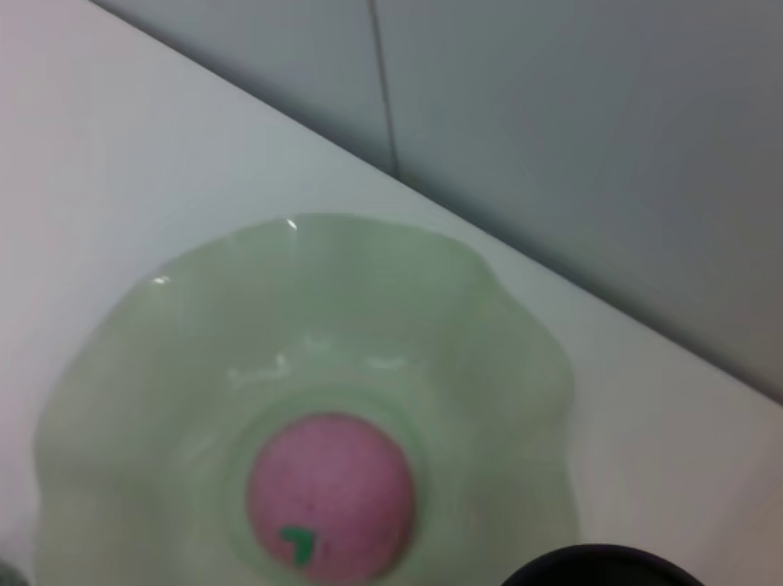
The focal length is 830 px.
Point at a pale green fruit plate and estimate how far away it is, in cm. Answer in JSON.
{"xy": [381, 321], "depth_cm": 39.3}
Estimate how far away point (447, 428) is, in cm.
37.5
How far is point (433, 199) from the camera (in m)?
0.474
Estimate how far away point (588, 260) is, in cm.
41.3
